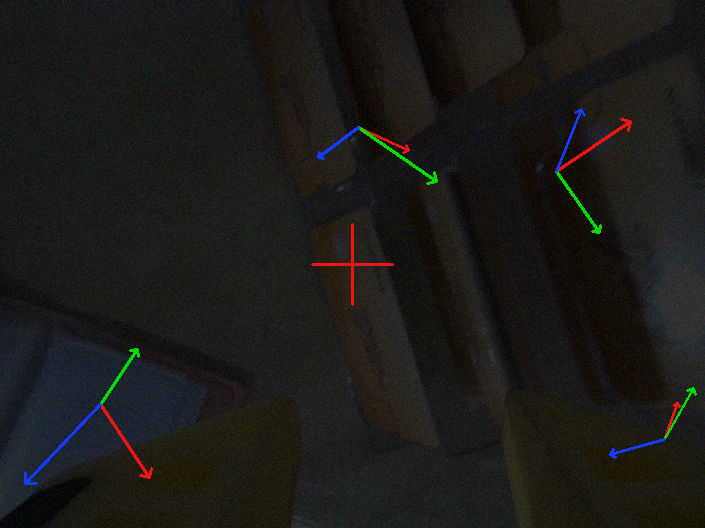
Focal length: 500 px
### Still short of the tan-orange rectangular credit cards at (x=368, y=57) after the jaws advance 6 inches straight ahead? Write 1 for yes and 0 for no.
0

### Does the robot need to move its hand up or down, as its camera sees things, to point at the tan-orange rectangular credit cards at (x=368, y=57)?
Up

